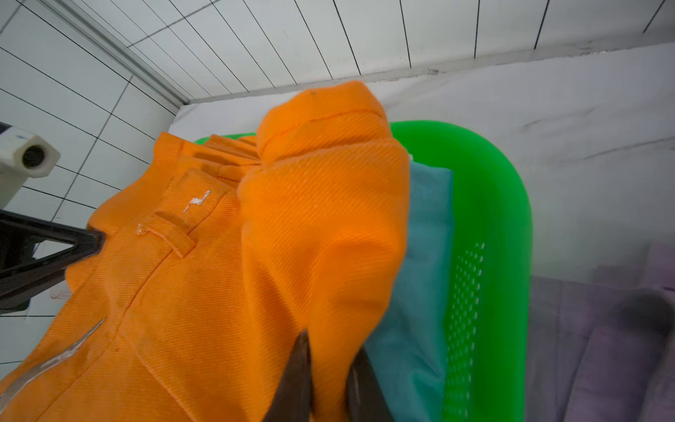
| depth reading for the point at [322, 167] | 8.5cm |
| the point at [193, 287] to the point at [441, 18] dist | 34.2cm |
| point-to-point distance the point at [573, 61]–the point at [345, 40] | 24.9cm |
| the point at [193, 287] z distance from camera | 14.5cm |
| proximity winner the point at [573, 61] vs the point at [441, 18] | the point at [573, 61] |
